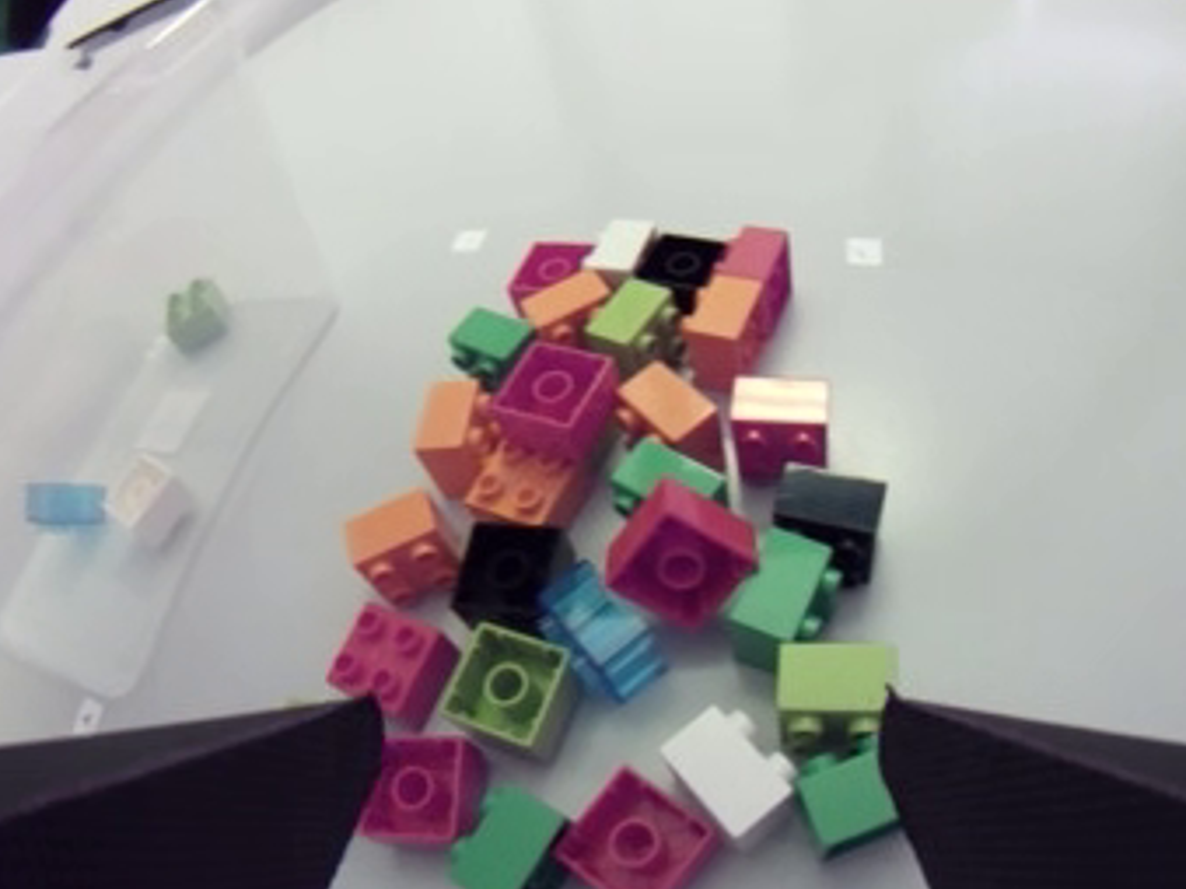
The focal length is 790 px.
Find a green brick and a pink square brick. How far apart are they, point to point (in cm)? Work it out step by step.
Green brick: pixel (781, 603), depth ≈ 21.4 cm
Pink square brick: pixel (680, 554), depth ≈ 21.8 cm
Difference across the image ≈ 3.1 cm
Depth difference = 21.8 - 21.4 = 0.4 cm
Total distance = sqrt(difference across the image^2 + depth difference^2) = sqrt(3.1^2 + 0.4^2) = 3.1 cm
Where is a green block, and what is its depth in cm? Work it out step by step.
Pixel: (509, 694)
Opposite edges: (491, 741), (535, 642)
Apparent size = sqrt((535 - 491)^2 + (741 - 642)^2) = 108 px
True size ≈ 3.3 cm
Depth = focal length * true size / apparent size = 790 * 3.3 / 108 = 24.1 cm
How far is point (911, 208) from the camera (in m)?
0.338
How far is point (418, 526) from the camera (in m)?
0.253
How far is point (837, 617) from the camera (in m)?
0.241
